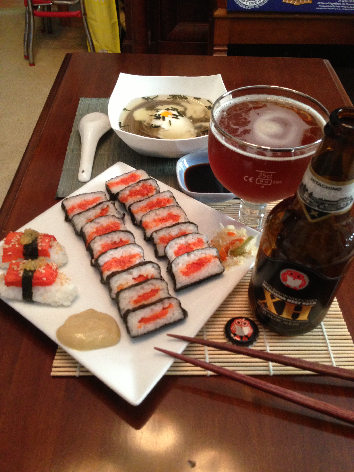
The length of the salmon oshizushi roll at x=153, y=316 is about 5.2 centimetres.
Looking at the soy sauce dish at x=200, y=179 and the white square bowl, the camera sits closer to the soy sauce dish.
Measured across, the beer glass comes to 9.8 centimetres.
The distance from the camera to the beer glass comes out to 45.5 centimetres.
